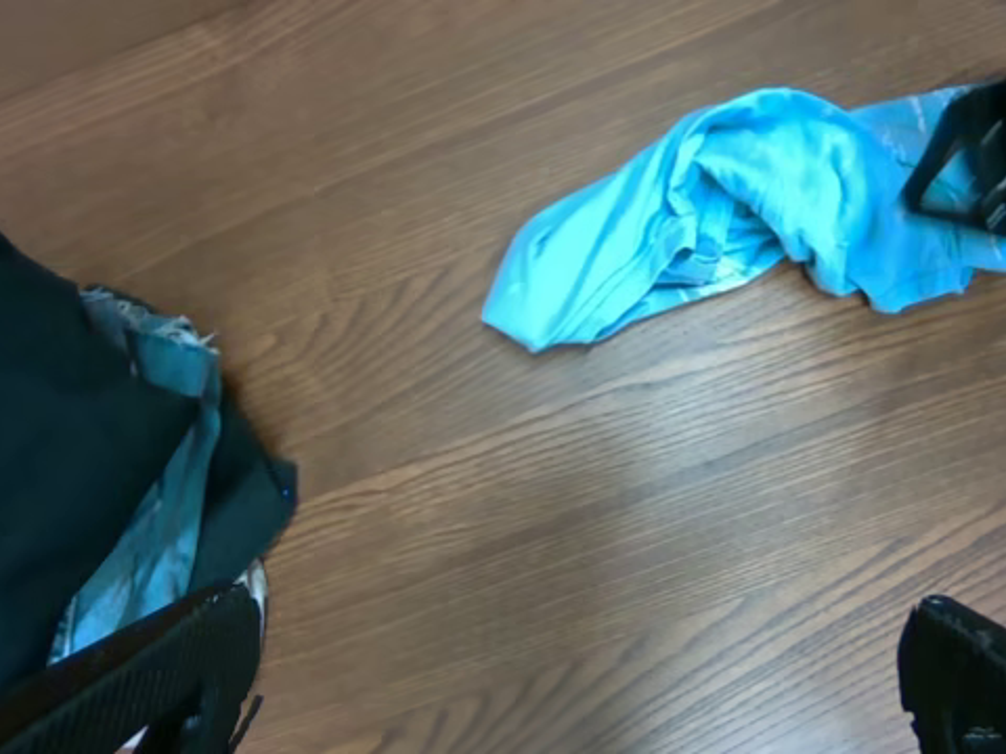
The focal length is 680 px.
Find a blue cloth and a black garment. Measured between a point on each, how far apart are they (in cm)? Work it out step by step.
Blue cloth: at (766, 185), depth: about 42.6 cm
Black garment: at (45, 432), depth: about 29.9 cm
Gap across the image: about 38.2 cm
Depth gap = 42.6 - 29.9 = 12.7 cm
Total distance = sqrt(gap across the image^2 + depth gap^2) = sqrt(38.2^2 + 12.7^2) = 40.3 cm
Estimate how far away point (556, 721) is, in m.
0.443
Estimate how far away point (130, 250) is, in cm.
50.0
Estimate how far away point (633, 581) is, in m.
0.450
